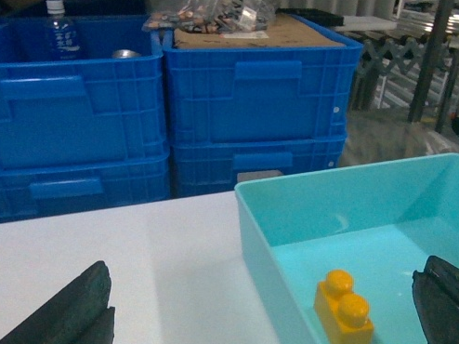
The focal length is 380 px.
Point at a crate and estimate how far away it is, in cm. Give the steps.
Position in the image: (232, 95)
Opposite edges: (168, 85), (352, 76)
Size in pixels = sqrt((352 - 168)^2 + (85 - 76)^2) = 184 px
Real size: about 30.4 cm
Depth = focal length * real size / size in pixels = 380 * 30.4 / 184 = 62.8 cm
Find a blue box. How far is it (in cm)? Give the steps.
Position in the image: (205, 169)
Opposite edges: (175, 171), (336, 162)
Size in pixels = sqrt((336 - 175)^2 + (171 - 162)^2) = 161 px
Real size: about 29.6 cm
Depth = focal length * real size / size in pixels = 380 * 29.6 / 161 = 69.9 cm
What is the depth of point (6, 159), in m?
0.546
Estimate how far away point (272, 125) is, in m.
0.646
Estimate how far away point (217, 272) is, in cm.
44.7
